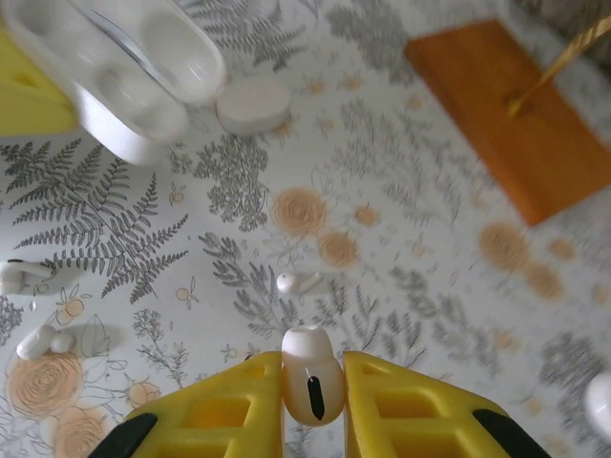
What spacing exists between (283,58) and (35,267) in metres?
0.263

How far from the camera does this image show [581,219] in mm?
334

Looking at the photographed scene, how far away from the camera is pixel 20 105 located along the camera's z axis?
0.112m

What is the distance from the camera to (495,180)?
1.091 ft

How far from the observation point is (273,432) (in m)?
0.061

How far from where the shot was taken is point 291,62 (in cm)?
34.8

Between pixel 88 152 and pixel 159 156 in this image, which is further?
pixel 88 152

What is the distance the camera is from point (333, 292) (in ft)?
0.886

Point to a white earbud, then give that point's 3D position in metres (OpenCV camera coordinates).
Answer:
[307, 363], at (0.000, 0.030, 0.084)

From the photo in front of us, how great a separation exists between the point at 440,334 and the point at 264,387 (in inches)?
9.06

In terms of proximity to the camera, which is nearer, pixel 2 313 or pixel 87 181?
pixel 2 313

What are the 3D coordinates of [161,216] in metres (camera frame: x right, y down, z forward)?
(-0.107, -0.009, 0.271)

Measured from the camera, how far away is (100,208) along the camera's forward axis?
26.5cm

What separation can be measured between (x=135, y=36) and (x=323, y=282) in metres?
0.196

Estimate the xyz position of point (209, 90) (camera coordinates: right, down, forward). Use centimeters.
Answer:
(-3.2, -4.5, 12.1)

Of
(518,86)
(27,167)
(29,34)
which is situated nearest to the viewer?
(29,34)

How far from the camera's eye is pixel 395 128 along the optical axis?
0.338m

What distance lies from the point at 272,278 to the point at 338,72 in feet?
0.690
